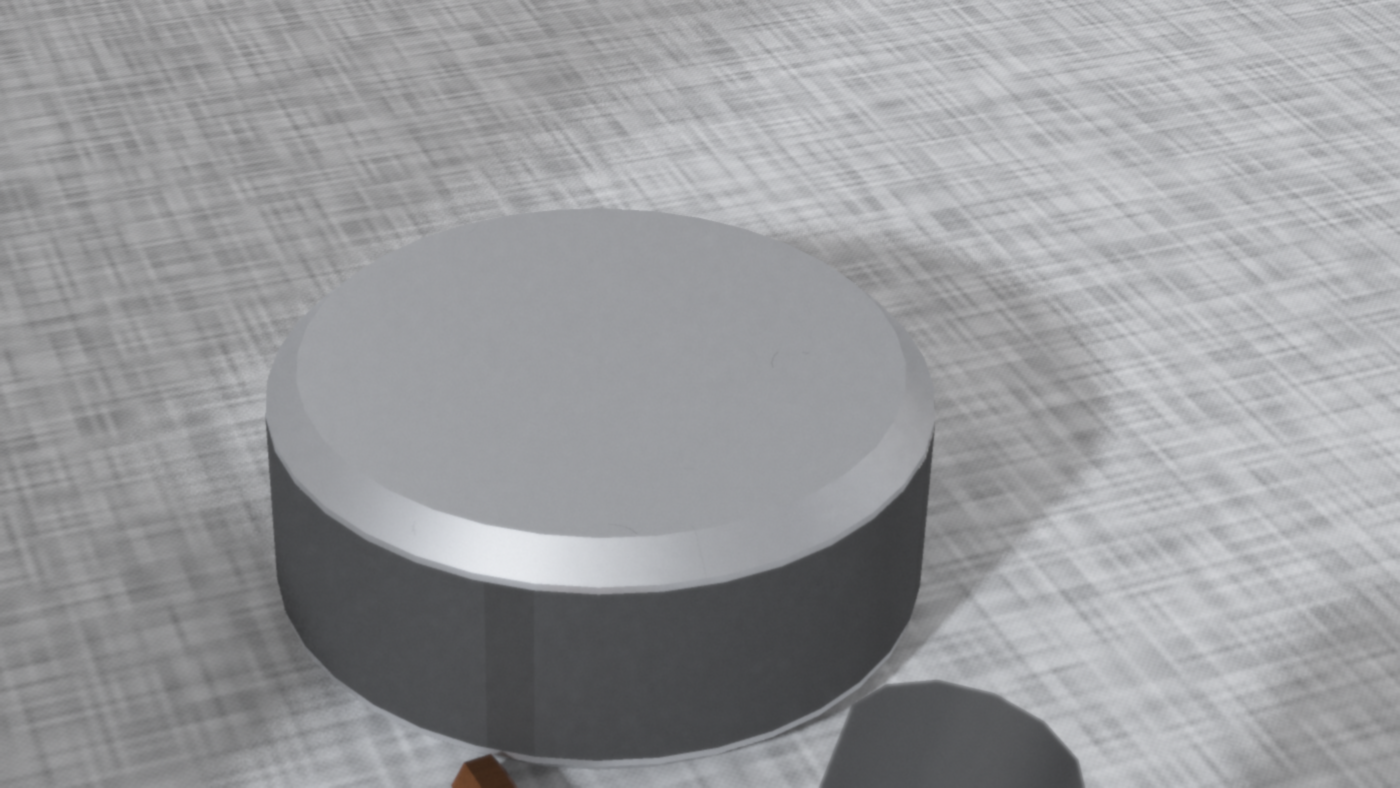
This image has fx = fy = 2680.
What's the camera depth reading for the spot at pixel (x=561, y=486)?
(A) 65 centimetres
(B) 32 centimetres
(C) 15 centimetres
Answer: B
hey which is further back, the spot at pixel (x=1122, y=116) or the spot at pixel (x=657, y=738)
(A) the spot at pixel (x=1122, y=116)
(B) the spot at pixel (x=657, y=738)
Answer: A
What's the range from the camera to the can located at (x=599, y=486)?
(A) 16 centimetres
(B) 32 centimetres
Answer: B
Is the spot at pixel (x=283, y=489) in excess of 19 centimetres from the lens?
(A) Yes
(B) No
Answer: A
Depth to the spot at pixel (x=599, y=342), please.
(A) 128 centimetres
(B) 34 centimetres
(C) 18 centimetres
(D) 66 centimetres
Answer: B
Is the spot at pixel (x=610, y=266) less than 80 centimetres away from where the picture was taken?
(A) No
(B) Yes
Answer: B
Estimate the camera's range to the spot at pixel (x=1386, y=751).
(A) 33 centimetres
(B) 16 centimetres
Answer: A
